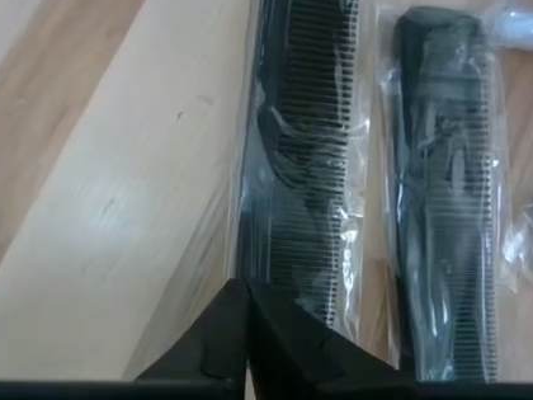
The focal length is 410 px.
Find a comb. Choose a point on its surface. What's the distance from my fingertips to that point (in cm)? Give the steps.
Where the fingertips would meet: at (251, 298), depth ≈ 11.0 cm
Comb: at (443, 151), depth ≈ 11.5 cm
Forward = object depth - fingertip depth = 11.5 - 11.0 = 0.5 cm
Right of the fingertips ≈ 5.5 cm
Down from the fingertips ≈ -4.0 cm
Distance = sqrt(forward^2 + right^2 + down^2) = sqrt(0.5^2 + 5.5^2 + (-4.0)^2) = 6.8 cm
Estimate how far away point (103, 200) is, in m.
0.11
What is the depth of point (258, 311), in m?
0.09
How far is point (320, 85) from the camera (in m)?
0.11
